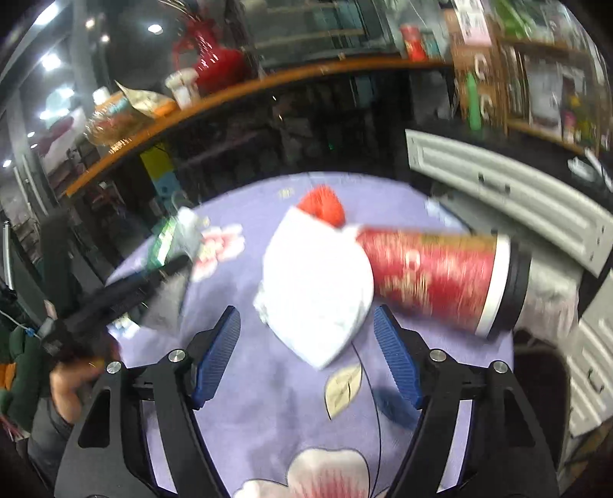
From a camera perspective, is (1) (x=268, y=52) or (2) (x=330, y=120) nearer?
(1) (x=268, y=52)

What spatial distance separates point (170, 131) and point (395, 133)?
1.22m

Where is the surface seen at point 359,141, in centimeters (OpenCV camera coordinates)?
(36.8, -74.1, 149.2)

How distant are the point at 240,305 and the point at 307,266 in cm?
13.6

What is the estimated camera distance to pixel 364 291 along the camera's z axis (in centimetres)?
16.4

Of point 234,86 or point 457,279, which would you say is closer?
point 457,279

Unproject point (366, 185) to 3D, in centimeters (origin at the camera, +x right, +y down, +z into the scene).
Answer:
(11.6, -12.2, 44.0)

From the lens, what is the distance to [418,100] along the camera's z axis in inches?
40.22

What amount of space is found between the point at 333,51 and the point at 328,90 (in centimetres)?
116.4

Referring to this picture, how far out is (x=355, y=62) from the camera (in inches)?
22.40

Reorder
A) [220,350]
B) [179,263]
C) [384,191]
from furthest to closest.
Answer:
1. [384,191]
2. [179,263]
3. [220,350]

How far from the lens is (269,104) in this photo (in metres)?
2.11

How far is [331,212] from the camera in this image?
0.33 metres

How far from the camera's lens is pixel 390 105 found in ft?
3.76

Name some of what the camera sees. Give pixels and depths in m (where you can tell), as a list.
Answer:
- white drawer cabinet (510,199)
- white face mask (318,284): 0.182 m
- red paper cup (437,284): 0.156 m
- orange net ball (324,207)

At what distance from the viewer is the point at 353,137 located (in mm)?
1484

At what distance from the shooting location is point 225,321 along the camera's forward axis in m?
0.10

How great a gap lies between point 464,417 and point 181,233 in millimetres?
304
